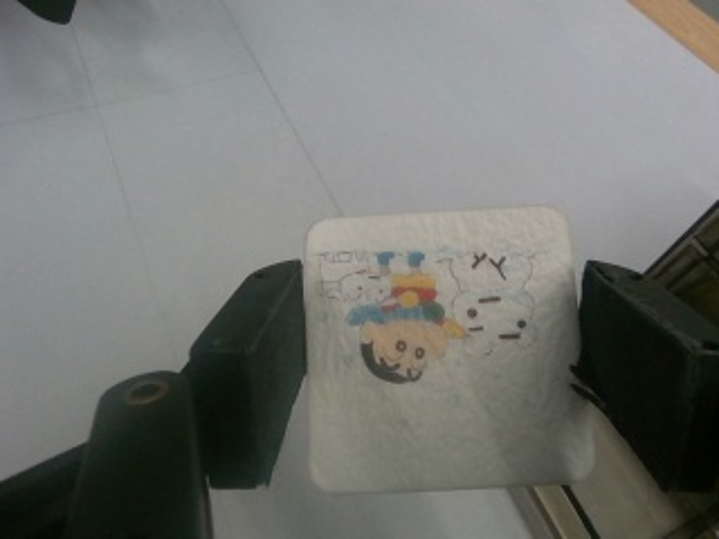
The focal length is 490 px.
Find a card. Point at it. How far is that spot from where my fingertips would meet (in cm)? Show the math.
Where the fingertips would meet: pixel (437, 306), depth: about 11.2 cm
Card: pixel (441, 306), depth: about 8.8 cm
Forward = object depth - fingertip depth = 8.8 - 11.2 = -2.4 cm
Right of the fingertips: about -0.1 cm
Down from the fingertips: about -0.2 cm
Distance = sqrt(forward^2 + right^2 + down^2) = sqrt((-2.4)^2 + (-0.1)^2 + (-0.2)^2) = 2.4 cm
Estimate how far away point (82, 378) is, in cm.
18.4
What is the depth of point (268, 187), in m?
0.244
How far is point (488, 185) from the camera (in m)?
0.261
